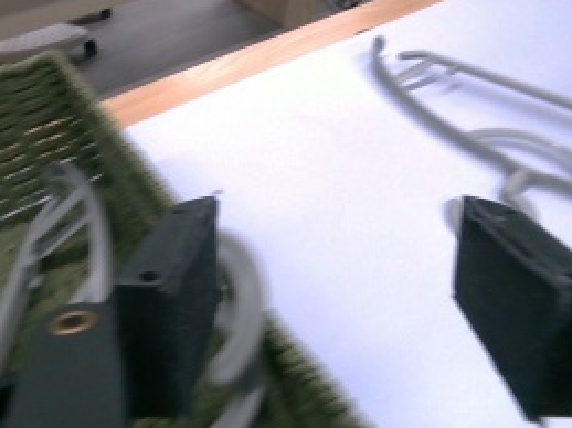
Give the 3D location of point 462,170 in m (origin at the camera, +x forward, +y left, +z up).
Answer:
(0.394, -0.146, 0.036)

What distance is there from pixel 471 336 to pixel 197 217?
246 mm

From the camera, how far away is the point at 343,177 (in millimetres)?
396

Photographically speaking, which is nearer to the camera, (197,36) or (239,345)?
(239,345)

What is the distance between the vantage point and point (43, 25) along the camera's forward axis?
50.63 inches

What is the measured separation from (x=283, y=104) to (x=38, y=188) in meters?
0.232

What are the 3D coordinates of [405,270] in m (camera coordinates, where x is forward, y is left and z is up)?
(0.328, -0.082, -0.038)

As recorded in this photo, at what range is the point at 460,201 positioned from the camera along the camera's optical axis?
365 mm

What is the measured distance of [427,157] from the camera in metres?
0.407

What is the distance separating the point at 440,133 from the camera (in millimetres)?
428

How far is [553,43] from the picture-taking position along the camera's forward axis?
20.97 inches

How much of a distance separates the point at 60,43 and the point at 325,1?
3.190 ft

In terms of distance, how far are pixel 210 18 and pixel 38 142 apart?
5.898 ft

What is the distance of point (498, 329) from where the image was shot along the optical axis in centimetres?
8.7

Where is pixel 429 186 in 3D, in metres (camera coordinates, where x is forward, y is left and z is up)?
(0.383, -0.115, 0.022)

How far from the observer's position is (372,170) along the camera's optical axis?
0.399 metres

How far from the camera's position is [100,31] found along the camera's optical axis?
1929mm

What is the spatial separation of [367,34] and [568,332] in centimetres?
55.1

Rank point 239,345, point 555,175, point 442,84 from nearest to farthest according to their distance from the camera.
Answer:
point 239,345, point 555,175, point 442,84

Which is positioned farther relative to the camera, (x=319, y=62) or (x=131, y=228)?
(x=319, y=62)

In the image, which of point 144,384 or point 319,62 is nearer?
point 144,384

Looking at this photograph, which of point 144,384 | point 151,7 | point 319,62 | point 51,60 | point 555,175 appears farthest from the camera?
point 151,7

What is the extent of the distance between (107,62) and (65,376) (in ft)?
6.247
